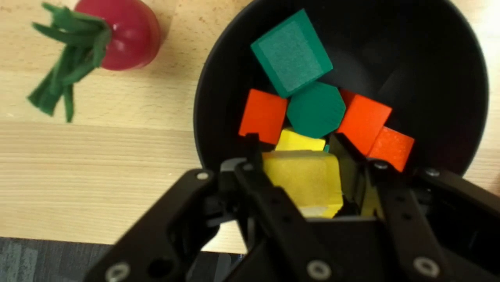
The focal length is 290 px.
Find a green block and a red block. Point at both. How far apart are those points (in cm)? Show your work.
Green block: at (289, 50), depth ≈ 17.3 cm
Red block: at (264, 112), depth ≈ 19.6 cm
Difference across the image ≈ 3.8 cm
Depth difference = 19.6 − 17.3 = 2.3 cm
Distance = √(difference across the image² + depth difference²) = √(3.8² + 2.3²) = 4.4 cm
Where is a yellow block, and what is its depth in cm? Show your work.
Location: (294, 142)
Edges: (279, 139), (323, 139)
Apparent size = 323 − 279 = 44 px
Real size ≈ 3.1 cm
Distance from the camera = focal length × real size / apparent size = 290 × 3.1 / 44 = 20.4 cm
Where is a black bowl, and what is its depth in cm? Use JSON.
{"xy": [401, 45], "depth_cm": 19.6}
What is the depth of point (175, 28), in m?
0.218
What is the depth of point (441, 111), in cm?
19.0
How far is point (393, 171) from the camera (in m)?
0.123
